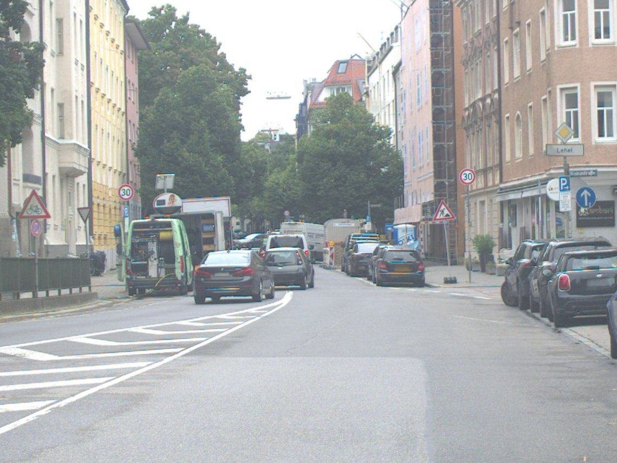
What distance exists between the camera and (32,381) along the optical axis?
2077cm

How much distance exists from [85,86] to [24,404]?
6183 cm

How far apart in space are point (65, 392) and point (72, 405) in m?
1.53

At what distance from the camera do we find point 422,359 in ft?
82.3

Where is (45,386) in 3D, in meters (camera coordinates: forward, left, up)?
(19.87, 2.81, -1.65)

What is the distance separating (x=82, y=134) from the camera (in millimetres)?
78646

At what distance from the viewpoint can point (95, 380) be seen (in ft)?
68.0

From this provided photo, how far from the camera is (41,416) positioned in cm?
1638

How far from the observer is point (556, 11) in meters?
73.1

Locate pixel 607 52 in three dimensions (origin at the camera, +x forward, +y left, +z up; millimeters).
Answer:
(65914, -10512, 6264)

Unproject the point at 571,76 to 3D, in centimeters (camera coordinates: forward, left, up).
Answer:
(6683, -938, 548)

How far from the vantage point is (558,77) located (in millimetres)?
72603

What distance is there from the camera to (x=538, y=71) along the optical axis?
8008 cm

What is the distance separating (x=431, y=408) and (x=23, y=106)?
103 feet

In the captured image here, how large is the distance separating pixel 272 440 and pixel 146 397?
419cm

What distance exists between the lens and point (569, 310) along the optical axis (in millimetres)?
36728
